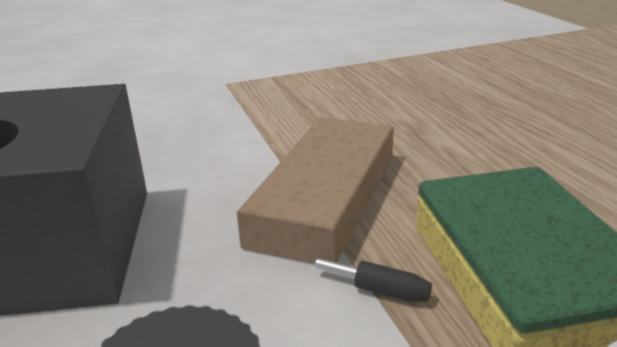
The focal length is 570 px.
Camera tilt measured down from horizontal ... 29 deg
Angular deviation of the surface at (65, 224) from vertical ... 0 deg
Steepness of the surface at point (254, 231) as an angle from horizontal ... 90 deg
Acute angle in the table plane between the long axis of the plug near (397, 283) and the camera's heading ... 64 deg
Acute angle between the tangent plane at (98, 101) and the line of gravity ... 90 deg
